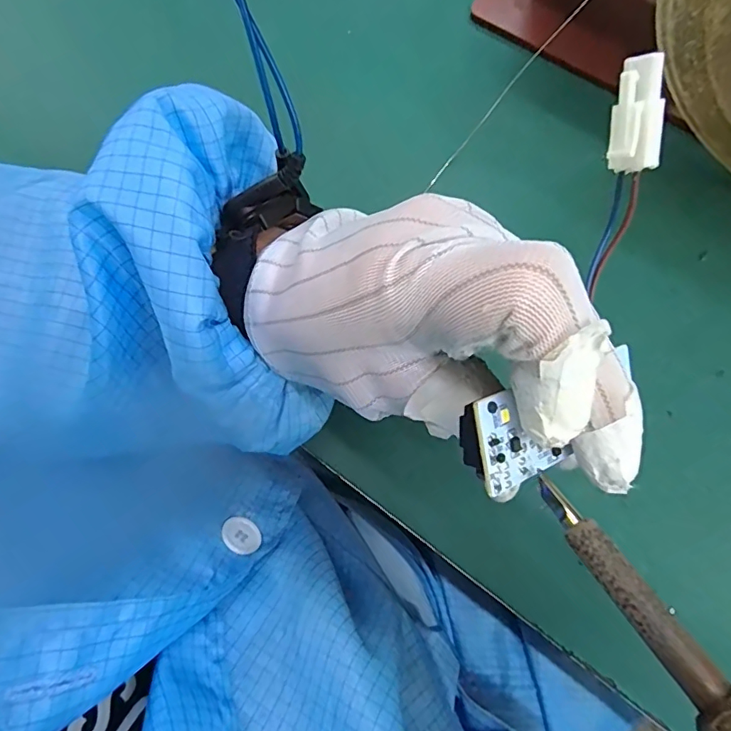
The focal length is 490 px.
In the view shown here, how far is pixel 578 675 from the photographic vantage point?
1.133 ft

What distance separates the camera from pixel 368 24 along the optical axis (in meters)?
0.293

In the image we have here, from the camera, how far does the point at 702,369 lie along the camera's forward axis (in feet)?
0.757

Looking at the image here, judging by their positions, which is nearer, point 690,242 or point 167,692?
point 167,692

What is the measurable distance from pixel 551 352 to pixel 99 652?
154 mm

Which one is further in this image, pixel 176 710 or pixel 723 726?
pixel 176 710

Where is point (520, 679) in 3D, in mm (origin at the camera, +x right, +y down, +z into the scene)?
(109, 221, 345)

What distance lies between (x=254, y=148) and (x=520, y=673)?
0.371 meters

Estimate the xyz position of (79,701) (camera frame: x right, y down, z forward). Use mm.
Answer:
(-83, 97, 142)

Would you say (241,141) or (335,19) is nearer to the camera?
(241,141)

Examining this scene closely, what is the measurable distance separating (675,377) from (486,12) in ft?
0.699

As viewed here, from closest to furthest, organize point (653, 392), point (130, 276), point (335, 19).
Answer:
point (130, 276) < point (653, 392) < point (335, 19)

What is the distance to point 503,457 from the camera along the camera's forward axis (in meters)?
0.119

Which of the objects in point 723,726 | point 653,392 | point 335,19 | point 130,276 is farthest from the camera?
point 335,19

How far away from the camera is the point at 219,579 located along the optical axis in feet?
0.699

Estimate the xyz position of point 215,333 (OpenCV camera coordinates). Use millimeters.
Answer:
(-48, -10, 156)

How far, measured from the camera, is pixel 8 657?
129 millimetres

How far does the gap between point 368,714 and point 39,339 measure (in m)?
0.175

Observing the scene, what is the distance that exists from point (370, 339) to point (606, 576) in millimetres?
75

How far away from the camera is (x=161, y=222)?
13.8 centimetres

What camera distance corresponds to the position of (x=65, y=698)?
0.138 metres

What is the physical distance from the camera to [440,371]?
0.138 metres
